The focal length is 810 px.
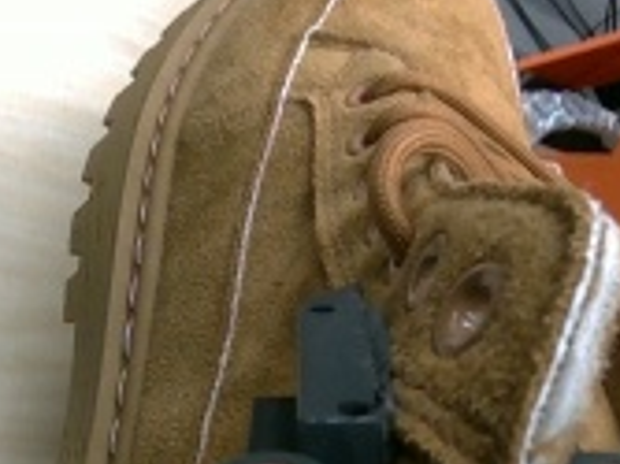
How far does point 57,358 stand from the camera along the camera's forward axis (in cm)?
24.1

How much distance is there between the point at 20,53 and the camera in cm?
29.3

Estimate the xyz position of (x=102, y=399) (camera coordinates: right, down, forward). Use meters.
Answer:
(-0.036, 0.029, 0.138)

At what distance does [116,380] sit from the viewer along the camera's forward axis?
0.14 metres

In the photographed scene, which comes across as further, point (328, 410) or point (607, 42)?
point (607, 42)

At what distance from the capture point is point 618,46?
42.1 cm

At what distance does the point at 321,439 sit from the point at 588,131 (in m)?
0.33

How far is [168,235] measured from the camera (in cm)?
15.6

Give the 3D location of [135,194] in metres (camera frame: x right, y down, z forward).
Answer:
(-0.035, -0.007, 0.162)

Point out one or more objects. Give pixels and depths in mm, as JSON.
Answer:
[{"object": "boot", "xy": [228, 168], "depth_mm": 158}]

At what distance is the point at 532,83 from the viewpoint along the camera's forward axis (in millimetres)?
443

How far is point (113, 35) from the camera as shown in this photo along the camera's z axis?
1.060 ft

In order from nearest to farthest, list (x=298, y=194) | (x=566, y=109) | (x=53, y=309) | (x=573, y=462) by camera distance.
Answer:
1. (x=573, y=462)
2. (x=298, y=194)
3. (x=53, y=309)
4. (x=566, y=109)

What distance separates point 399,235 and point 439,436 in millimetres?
55

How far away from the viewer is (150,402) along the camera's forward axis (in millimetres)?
134

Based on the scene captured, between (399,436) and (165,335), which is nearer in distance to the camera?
(399,436)

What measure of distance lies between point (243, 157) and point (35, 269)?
123 millimetres
